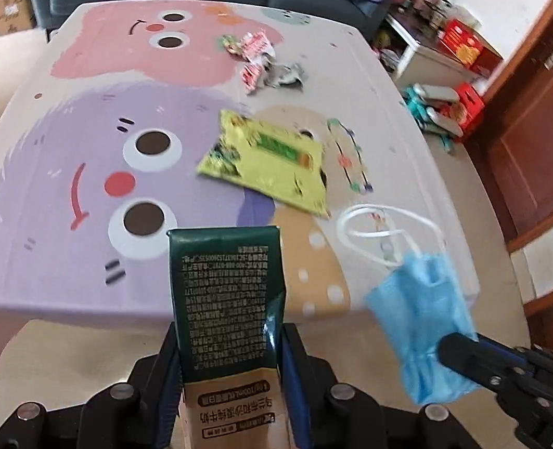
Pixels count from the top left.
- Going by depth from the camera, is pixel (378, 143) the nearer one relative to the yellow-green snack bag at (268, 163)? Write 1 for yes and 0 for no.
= 0
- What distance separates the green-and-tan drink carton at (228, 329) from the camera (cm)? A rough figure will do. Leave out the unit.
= 10
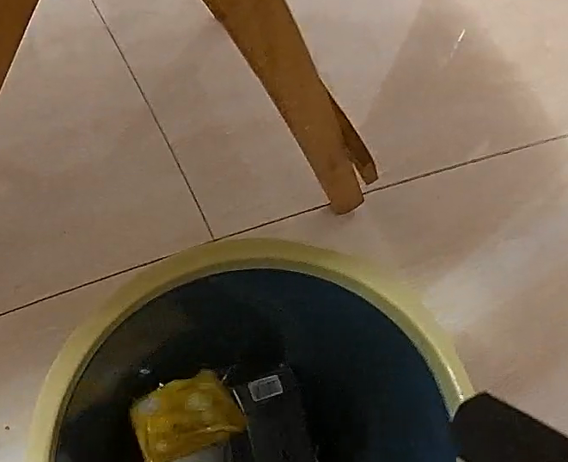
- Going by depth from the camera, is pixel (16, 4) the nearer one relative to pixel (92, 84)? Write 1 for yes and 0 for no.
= 1
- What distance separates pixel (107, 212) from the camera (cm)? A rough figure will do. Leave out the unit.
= 56
